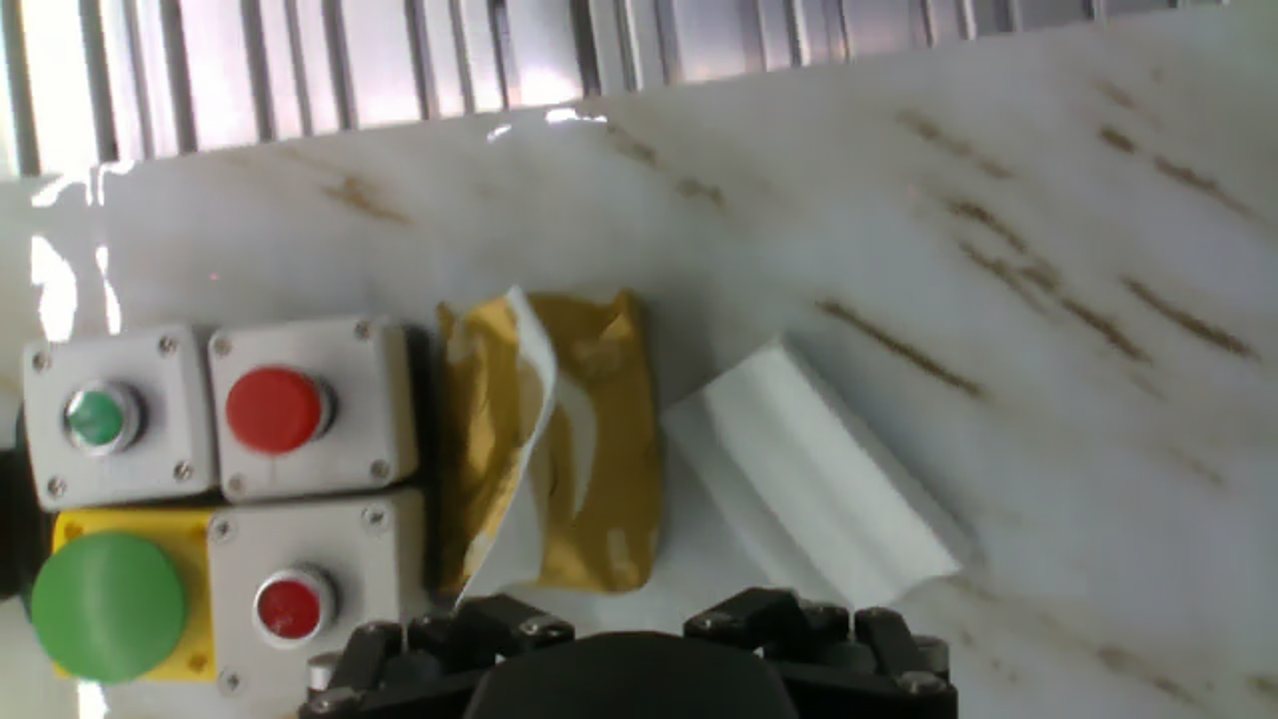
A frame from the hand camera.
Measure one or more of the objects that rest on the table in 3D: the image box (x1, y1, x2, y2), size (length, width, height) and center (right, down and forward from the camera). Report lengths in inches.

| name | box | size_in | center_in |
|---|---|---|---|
| gold tissue packet | [439, 288, 661, 595] | [4.7, 3.7, 4.1] | [-1.6, 1.3, 14.7] |

